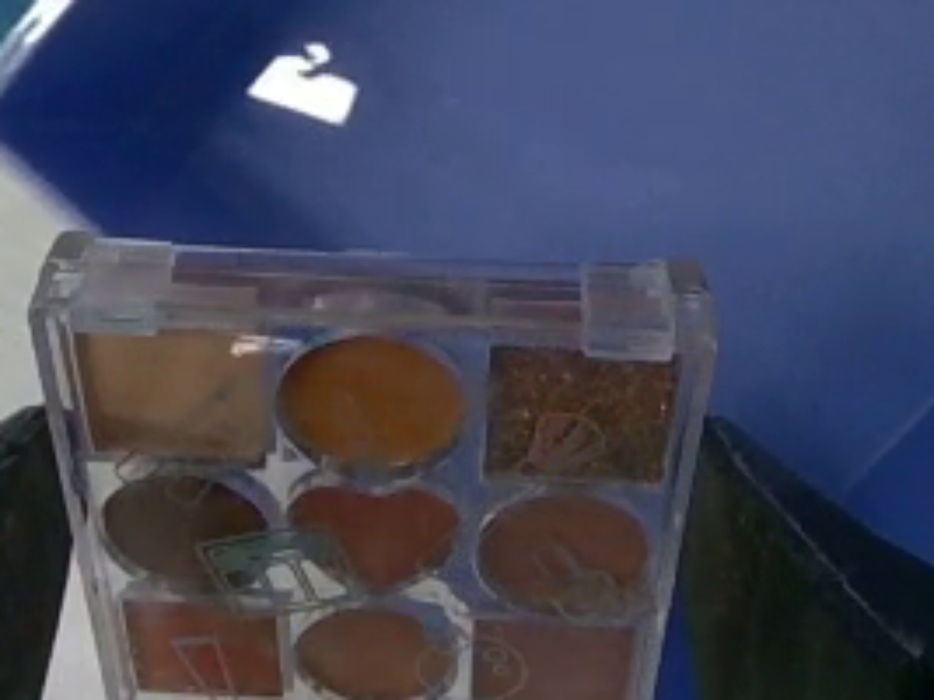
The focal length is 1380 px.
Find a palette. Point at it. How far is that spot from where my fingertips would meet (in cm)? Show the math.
Where the fingertips would meet: pixel (372, 446), depth ≈ 14.9 cm
Palette: pixel (383, 488), depth ≈ 13.7 cm
Forward = object depth - fingertip depth = 13.7 - 14.9 = -1.2 cm
Right of the fingertips ≈ 0.2 cm
Down from the fingertips ≈ 0.3 cm
Straight-line distance = √(forward² + right² + down²) = √((-1.2)² + 0.2² + 0.3²) = 1.3 cm
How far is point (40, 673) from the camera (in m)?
0.133
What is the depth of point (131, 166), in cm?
26.2
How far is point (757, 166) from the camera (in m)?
0.270
